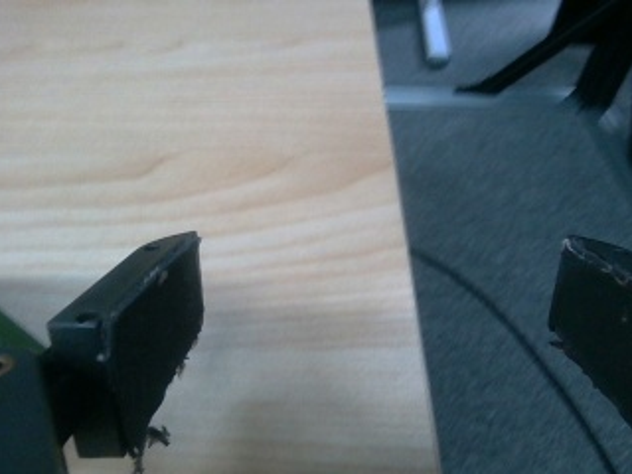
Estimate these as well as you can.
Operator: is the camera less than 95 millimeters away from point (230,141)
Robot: No.
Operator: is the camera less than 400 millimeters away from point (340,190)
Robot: Yes.
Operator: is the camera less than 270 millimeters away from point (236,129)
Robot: Yes.
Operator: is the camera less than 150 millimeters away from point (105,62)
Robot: No.
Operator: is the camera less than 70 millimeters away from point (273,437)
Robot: No.
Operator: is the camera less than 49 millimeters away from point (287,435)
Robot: No.
